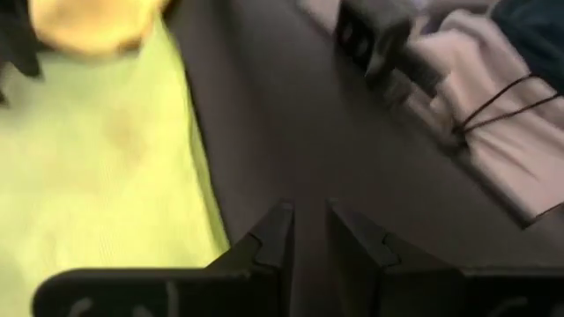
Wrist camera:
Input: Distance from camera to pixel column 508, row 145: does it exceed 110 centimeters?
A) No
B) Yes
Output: A
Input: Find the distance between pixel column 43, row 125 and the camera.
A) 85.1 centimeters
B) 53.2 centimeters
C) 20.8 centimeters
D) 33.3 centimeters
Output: C
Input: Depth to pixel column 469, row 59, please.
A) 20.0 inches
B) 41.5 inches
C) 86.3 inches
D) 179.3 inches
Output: A
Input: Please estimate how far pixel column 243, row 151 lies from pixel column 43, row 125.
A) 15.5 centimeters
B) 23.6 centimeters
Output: A
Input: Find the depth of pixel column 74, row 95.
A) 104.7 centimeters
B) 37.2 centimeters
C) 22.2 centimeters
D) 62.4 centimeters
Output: C
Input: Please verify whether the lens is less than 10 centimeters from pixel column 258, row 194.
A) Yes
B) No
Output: B
